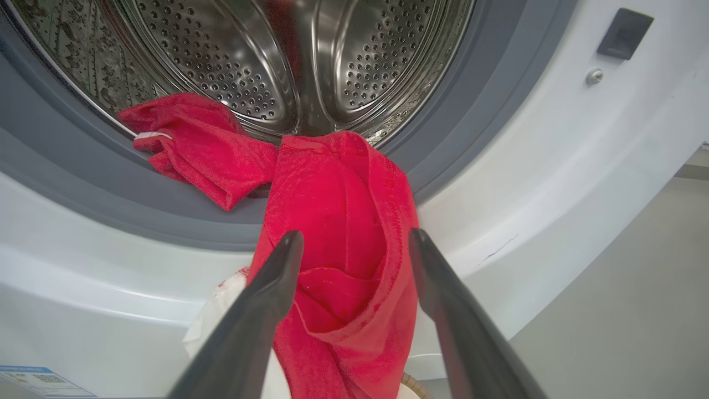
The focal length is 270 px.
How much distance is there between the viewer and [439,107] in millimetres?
181

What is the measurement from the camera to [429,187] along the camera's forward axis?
18.2 centimetres

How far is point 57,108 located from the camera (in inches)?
6.91

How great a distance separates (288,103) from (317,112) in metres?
0.051

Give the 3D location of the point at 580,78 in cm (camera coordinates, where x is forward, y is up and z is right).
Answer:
(14.0, 7.1, 12.1)

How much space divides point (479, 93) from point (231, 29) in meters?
0.412

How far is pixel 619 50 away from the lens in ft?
0.426

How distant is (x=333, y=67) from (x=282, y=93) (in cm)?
9.8

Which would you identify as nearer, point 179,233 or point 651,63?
point 651,63

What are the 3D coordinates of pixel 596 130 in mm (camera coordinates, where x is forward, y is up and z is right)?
(157, 48, 145)

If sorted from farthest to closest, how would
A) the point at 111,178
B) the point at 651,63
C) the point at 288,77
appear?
1. the point at 288,77
2. the point at 111,178
3. the point at 651,63

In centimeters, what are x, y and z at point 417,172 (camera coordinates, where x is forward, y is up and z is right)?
(17.8, 2.5, 4.1)

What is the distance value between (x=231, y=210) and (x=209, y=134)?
70mm

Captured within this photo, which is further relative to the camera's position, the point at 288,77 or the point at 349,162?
the point at 288,77

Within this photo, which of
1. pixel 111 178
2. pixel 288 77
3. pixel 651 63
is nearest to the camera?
pixel 651 63

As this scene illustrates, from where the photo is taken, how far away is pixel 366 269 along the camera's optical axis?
17.3 cm

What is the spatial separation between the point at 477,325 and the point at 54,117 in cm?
27.0

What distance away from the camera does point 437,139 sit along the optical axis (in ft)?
0.558

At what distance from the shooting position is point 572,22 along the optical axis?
0.124 meters

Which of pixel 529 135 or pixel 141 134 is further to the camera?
pixel 141 134

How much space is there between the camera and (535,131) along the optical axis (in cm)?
15.9

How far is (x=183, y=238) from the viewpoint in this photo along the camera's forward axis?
0.192m

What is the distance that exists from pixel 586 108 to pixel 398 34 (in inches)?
13.89
